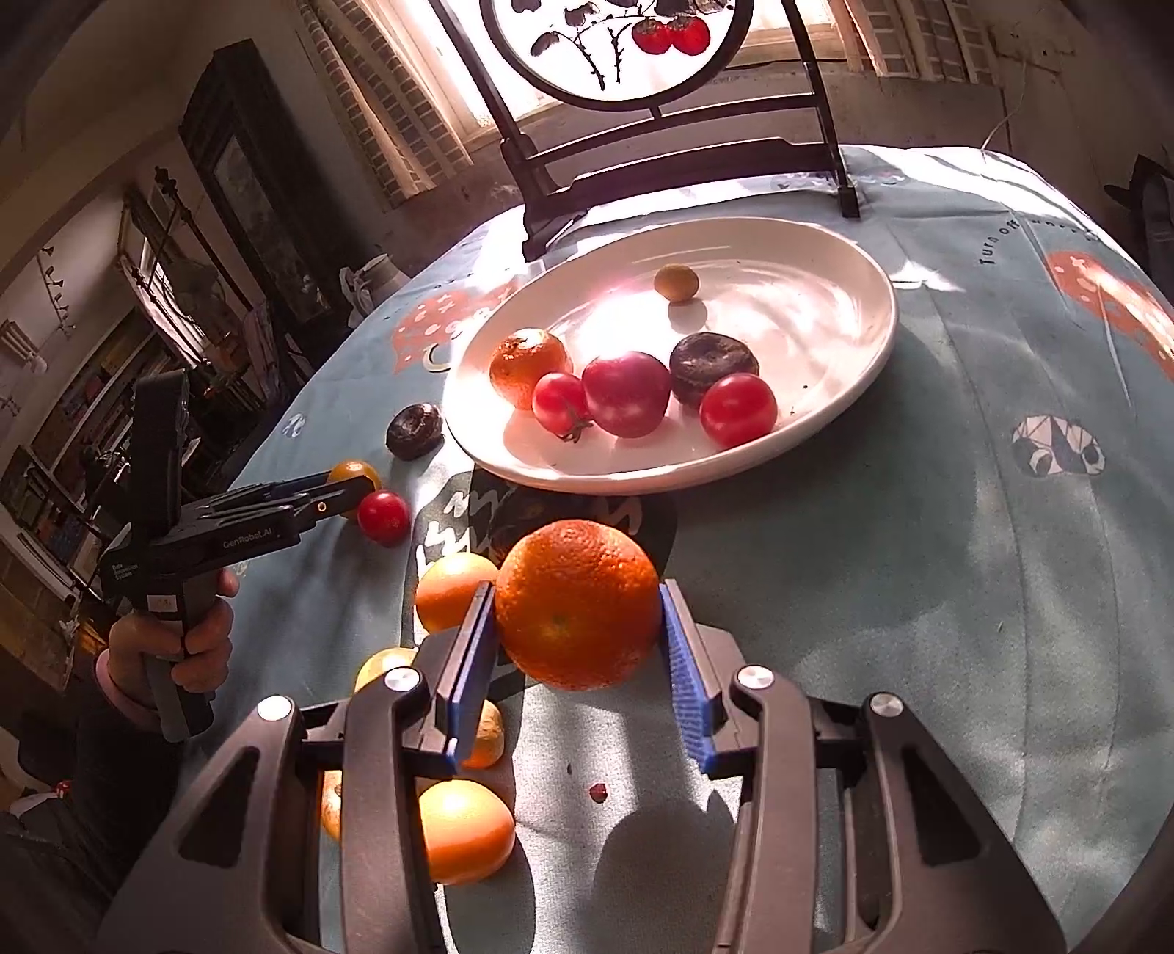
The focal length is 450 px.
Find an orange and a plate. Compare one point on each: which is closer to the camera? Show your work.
Orange: at (577, 597), depth ≈ 10.4 cm
Plate: at (813, 306), depth ≈ 22.2 cm
Depths: 10.4 < 22.2
Closer to the camera: orange
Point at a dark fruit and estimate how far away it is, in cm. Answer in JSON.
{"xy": [703, 359], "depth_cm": 19.1}
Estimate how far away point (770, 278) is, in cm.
25.4
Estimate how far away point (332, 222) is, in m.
1.262
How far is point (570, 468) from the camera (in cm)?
20.6
